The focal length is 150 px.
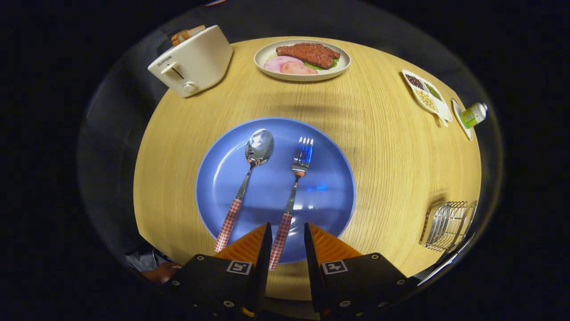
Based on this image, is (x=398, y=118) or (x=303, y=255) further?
(x=398, y=118)

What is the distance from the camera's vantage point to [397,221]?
6.47 inches

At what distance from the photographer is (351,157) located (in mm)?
194

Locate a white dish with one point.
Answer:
[267, 55]

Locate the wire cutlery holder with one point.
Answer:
(449,225)

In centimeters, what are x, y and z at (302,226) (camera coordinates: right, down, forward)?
(1.8, 9.0, 17.5)

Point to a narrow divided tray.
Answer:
[426,94]

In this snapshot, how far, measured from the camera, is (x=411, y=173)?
0.175 m

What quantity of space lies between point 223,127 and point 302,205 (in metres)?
0.192

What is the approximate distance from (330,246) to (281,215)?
9.7cm

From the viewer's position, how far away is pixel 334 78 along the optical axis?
22.4 cm

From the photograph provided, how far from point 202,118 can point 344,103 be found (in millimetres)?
265

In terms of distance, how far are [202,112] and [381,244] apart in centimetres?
42.7

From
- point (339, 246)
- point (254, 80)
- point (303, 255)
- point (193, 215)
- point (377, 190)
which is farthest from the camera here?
point (254, 80)

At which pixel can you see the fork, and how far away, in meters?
(294, 191), 0.184 meters

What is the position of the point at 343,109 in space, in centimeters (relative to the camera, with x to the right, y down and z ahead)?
(8.9, -10.5, 20.9)

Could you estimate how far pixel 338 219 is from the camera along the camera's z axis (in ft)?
0.539

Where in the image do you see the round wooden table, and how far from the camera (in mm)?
(392, 147), 188 mm

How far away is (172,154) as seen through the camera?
0.237 m

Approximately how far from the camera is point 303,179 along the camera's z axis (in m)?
0.188

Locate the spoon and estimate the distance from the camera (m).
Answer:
(242, 190), 0.187 m

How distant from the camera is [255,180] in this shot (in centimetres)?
19.5

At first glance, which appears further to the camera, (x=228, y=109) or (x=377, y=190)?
(x=228, y=109)
